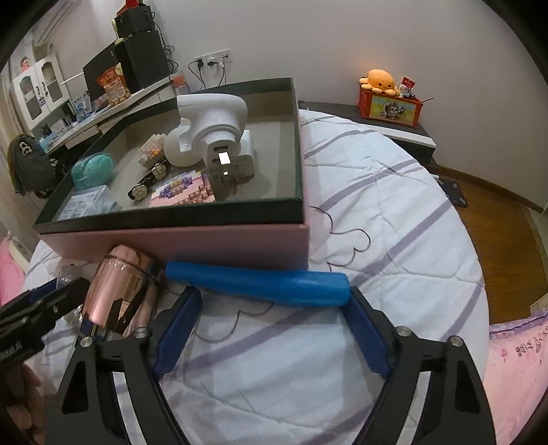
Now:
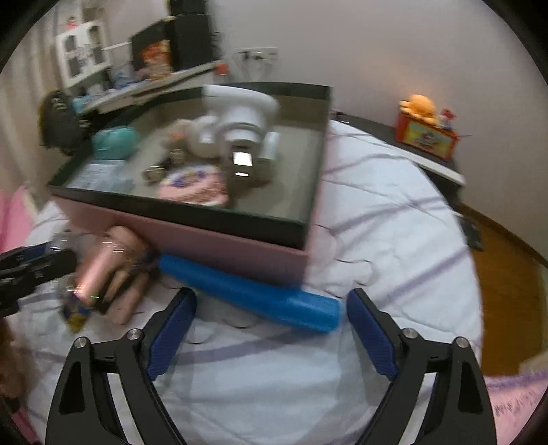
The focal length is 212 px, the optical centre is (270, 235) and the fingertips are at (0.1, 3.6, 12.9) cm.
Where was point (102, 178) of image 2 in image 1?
[89, 206]
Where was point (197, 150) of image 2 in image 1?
[176, 160]
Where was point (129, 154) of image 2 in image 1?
[110, 178]
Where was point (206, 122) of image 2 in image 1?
[180, 132]
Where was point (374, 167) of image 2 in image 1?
[347, 144]
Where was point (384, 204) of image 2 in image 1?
[364, 176]
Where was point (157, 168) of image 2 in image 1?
[141, 186]
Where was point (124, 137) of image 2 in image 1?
[102, 163]
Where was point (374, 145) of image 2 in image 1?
[342, 125]
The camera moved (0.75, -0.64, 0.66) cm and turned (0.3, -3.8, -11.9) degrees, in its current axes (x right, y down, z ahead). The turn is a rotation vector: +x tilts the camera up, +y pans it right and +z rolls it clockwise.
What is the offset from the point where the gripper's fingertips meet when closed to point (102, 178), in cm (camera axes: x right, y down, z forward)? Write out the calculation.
In image 1: (89, 206)
Lens distortion: too large to triangulate
Estimated depth ≈ 14.8 cm
Right of the camera ≈ -15.8 cm
Down from the camera ≈ -5.3 cm
Offset = (right, down, depth) - fingertips = (-15.8, -5.3, 14.8) - (0.1, 3.6, 12.9) = (-15.9, -8.9, 1.9) cm
Would closing now pinch that exact spot? no
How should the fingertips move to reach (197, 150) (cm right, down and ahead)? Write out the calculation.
In image 1: (176, 160)
Lens distortion: too large to triangulate
Estimated depth ≈ 18.3 cm
Right of the camera ≈ -7.0 cm
Down from the camera ≈ -8.2 cm
Offset = (right, down, depth) - fingertips = (-7.0, -8.2, 18.3) - (0.1, 3.6, 12.9) = (-7.1, -11.8, 5.4) cm
Would closing now pinch that exact spot? no
